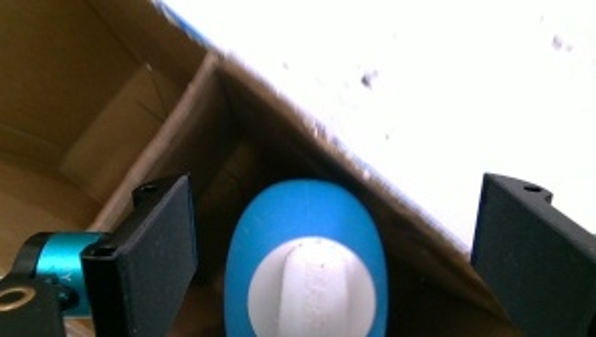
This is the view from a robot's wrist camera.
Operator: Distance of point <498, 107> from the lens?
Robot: 316 millimeters
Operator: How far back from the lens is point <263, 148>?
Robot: 267 millimeters
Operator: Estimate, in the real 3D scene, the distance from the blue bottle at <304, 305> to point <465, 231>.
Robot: 233 millimeters
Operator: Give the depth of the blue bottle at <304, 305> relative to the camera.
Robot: 102 millimeters
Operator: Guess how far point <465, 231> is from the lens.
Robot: 304 millimeters
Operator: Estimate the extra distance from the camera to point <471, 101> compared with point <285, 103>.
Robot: 170 millimeters
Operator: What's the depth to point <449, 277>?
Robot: 183 millimeters
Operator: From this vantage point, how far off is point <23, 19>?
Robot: 198 millimeters
